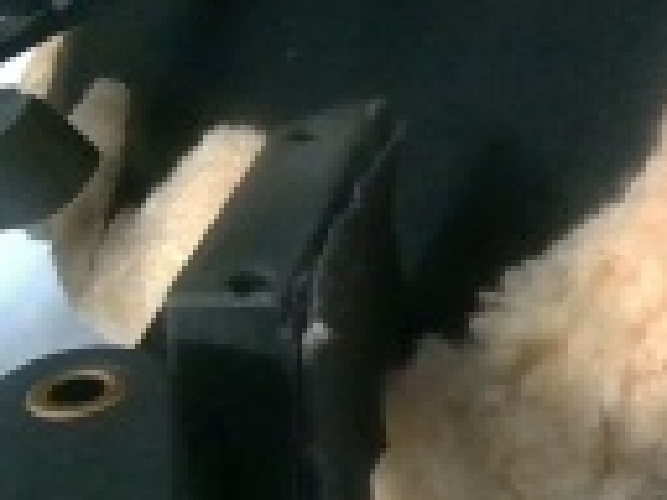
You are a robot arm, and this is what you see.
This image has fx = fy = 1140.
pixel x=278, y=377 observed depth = 0.072 metres
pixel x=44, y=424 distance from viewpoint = 0.070 metres
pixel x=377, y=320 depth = 0.090 metres
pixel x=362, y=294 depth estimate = 0.085 metres
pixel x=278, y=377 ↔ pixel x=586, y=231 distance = 0.042 metres
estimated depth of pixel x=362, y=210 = 0.085 metres
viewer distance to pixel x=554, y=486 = 0.098 metres
